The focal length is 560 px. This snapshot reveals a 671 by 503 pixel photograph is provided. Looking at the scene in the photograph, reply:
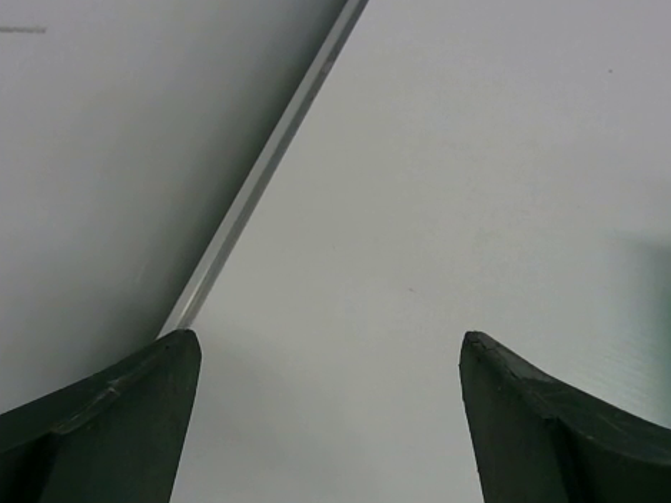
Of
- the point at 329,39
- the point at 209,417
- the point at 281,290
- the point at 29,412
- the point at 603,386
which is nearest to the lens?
the point at 29,412

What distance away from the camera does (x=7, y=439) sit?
3.02 inches

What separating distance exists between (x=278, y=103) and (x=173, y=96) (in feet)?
0.360

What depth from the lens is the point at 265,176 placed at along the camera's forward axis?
16.70 inches

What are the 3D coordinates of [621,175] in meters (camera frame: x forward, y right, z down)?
(0.378, 0.195, -0.052)

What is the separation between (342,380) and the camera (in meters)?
0.356

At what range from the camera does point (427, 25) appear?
444 millimetres

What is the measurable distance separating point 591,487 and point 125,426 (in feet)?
0.258

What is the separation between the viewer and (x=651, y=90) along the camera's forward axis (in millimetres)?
396

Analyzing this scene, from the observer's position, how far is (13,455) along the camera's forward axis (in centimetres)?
7.0

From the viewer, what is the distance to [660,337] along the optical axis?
13.25 inches

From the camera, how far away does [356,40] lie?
0.449 metres

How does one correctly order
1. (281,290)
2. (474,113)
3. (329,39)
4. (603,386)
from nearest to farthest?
(603,386) → (281,290) → (474,113) → (329,39)

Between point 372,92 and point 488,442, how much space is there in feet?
1.156

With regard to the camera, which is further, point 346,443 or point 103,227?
point 103,227

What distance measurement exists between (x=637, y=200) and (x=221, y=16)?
331 millimetres

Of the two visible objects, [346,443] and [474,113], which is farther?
[474,113]

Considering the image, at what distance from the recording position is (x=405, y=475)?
0.330 metres

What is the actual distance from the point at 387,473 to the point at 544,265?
16.8cm

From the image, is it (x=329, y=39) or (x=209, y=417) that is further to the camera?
(x=329, y=39)

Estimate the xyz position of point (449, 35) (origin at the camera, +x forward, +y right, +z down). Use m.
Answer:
(0.438, 0.089, -0.167)

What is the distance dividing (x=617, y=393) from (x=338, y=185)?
9.01 inches

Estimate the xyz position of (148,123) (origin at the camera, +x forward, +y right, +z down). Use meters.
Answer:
(0.416, -0.137, -0.093)
